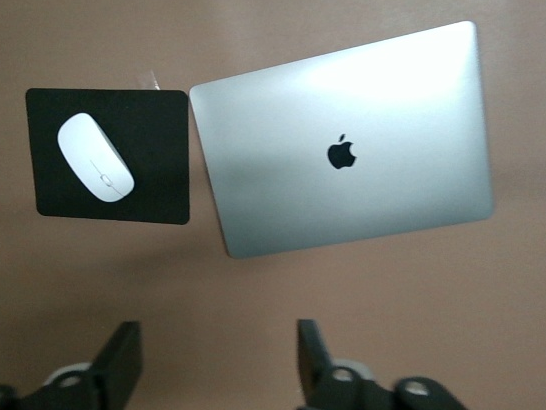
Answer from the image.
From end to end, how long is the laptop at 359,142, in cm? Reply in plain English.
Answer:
Measured end to end, the laptop at 359,142 is approximately 30.4 cm.
